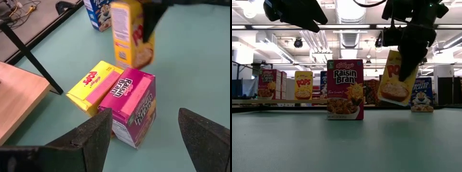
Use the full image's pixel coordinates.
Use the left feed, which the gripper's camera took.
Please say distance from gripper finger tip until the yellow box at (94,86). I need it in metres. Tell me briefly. About 0.108 m from the yellow box at (94,86).
